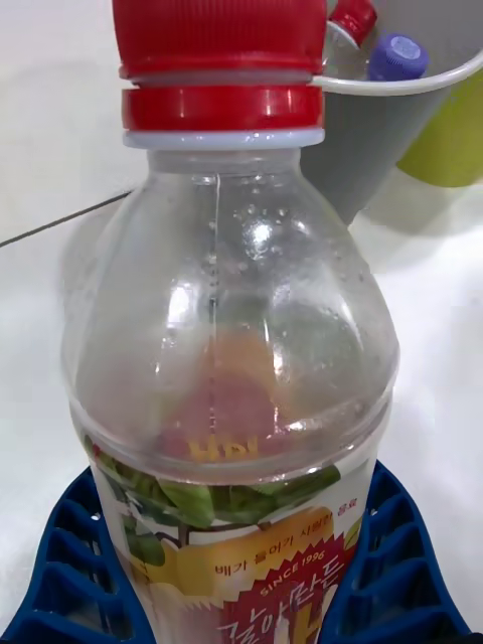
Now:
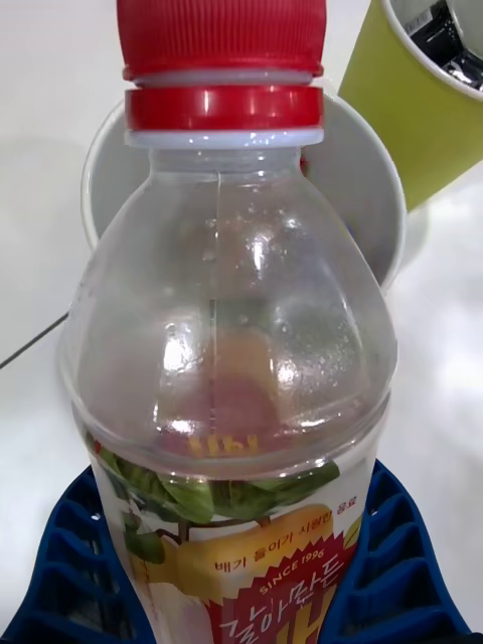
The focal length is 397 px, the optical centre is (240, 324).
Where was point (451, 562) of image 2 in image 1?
out of view
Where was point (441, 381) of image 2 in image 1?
out of view
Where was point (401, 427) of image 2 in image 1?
[463, 398]
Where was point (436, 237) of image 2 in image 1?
out of view
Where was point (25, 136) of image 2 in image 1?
[93, 62]
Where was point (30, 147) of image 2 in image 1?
[95, 70]
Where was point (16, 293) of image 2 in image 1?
[45, 182]
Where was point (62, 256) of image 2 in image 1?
[101, 158]
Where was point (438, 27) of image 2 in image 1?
out of view
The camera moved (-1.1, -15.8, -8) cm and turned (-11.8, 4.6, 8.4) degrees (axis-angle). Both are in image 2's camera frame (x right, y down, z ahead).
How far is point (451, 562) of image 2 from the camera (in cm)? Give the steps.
In image 1: out of view, so can't triangulate
Depth ≈ 42.9 cm
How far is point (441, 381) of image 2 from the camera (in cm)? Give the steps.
In image 1: out of view, so can't triangulate
Depth ≈ 48.1 cm
